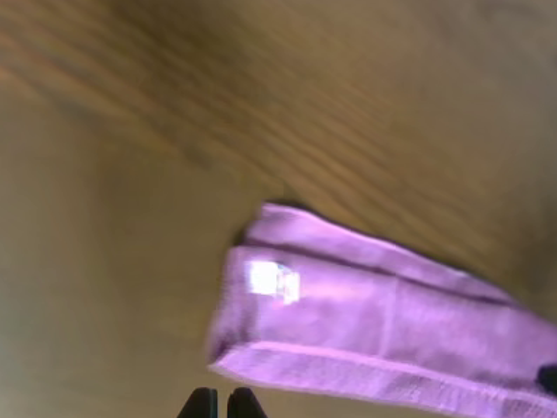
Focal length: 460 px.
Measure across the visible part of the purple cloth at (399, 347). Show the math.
Real size ~ 12.7 cm
Edges: (387, 402), (420, 257)
Size in pixels = sqrt((420 - 387)**2 + (402 - 257)**2) = 149 px
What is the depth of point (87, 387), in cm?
27.3
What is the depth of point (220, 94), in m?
0.304
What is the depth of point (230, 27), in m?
0.305
